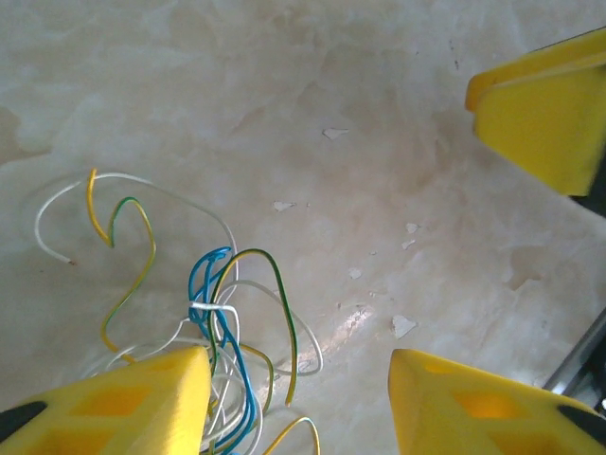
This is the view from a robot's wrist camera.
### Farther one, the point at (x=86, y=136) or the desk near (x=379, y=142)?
desk near (x=379, y=142)

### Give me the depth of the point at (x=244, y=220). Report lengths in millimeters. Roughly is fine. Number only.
183

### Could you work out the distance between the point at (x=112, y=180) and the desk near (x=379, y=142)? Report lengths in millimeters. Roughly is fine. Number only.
144

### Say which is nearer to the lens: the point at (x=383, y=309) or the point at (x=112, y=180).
point at (x=112, y=180)

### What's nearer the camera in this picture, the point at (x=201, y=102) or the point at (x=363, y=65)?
point at (x=201, y=102)

